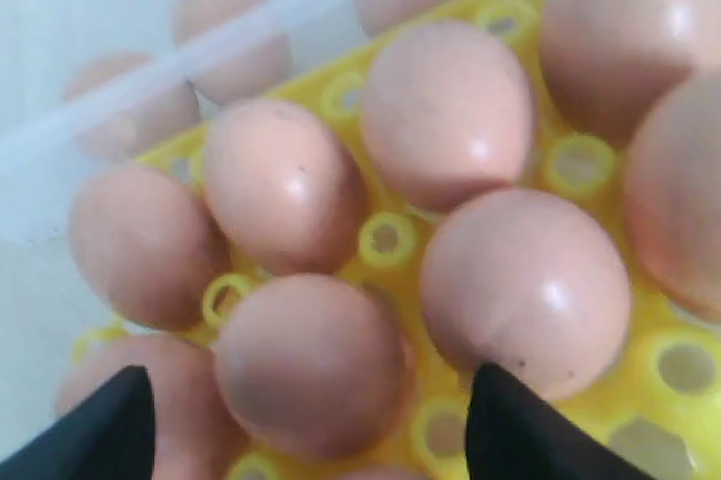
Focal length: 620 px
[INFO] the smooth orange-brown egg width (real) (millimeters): 42
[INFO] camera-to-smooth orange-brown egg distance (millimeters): 127
